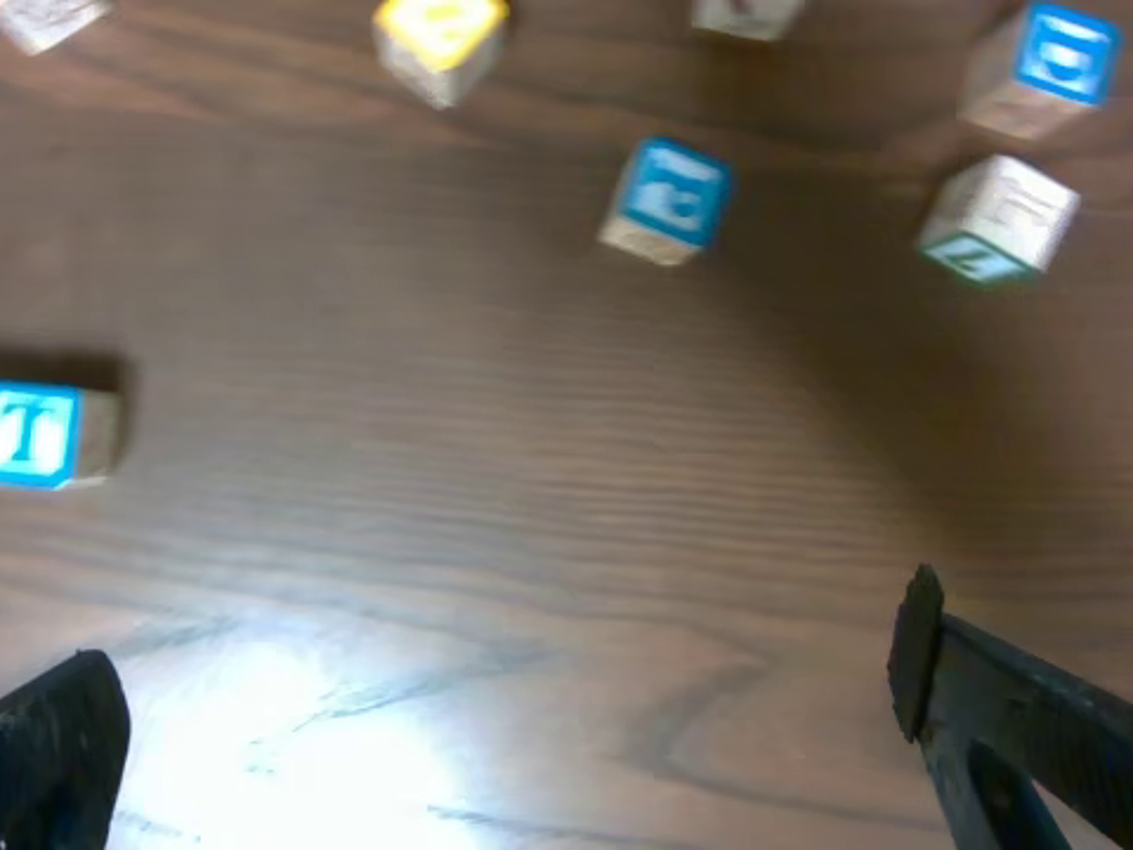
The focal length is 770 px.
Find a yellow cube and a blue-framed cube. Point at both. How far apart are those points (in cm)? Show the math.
Yellow cube: pixel (426, 60), depth ~ 25.3 cm
Blue-framed cube: pixel (34, 412), depth ~ 23.7 cm
Offset in the image plane ~ 16.8 cm
Depth offset = 25.3 - 23.7 = 1.6 cm
Straight-line distance = sqrt(offset in the image plane**2 + depth offset**2) = sqrt(16.8**2 + 1.6**2) = 16.9 cm
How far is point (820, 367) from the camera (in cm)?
28.7
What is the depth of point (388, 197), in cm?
27.8
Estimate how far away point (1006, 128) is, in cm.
29.1
